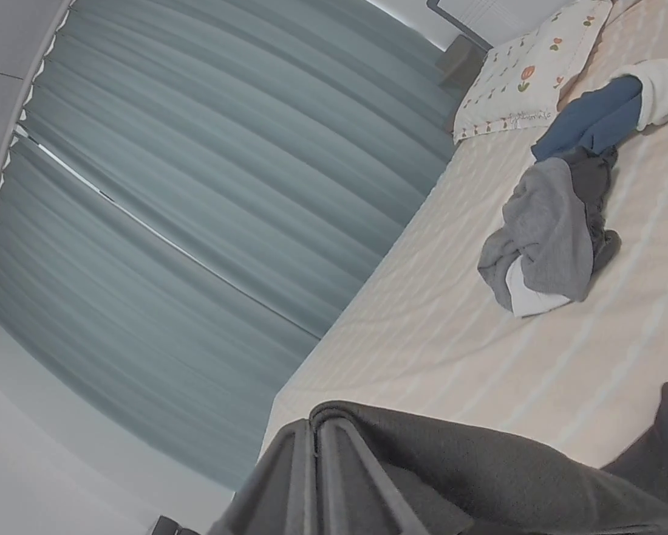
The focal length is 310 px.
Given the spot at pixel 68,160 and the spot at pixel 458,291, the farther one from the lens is the spot at pixel 68,160.
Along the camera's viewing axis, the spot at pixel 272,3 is 1.34 meters out.
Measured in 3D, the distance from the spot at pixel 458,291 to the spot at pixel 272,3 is 1.69 meters.
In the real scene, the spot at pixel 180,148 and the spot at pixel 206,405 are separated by 1.67 meters, point to point.
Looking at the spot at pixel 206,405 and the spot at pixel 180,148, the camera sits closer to the spot at pixel 180,148.
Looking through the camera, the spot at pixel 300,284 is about 1.73 meters away.
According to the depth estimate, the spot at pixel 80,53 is 1.34 meters from the camera.
